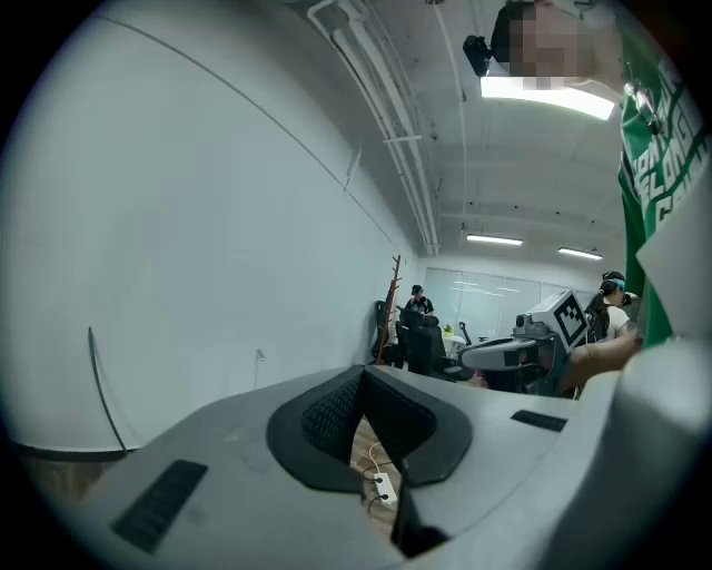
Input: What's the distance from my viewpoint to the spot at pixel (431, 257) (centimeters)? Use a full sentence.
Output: The distance from the camera to the spot at pixel (431, 257) is 446.9 centimeters.
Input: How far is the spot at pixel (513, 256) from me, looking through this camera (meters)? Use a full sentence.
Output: From the lens, the spot at pixel (513, 256) is about 3.337 meters away.
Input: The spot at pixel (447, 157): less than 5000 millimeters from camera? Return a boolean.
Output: true
